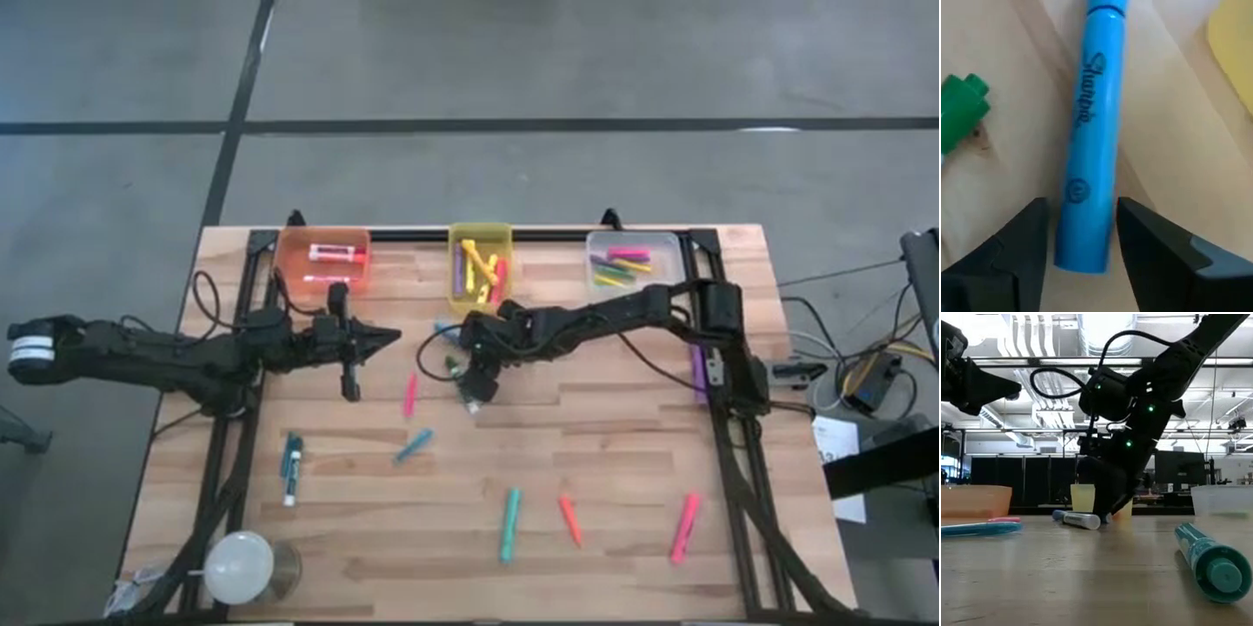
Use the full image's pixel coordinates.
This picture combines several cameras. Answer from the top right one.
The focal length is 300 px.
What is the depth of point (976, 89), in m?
0.10
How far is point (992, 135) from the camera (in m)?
0.11
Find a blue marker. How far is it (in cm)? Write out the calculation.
Pixel: (1087, 157)
Endpoints: (1072, 132), (1118, 138)
Span in pixels = sqrt((1118 - 1072)^2 + (138 - 132)^2) = 46 px
Actual span: about 1.6 cm
Depth = focal length * actual span / span in pixels = 300 * 1.6 / 46 = 10.4 cm
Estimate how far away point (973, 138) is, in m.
0.11
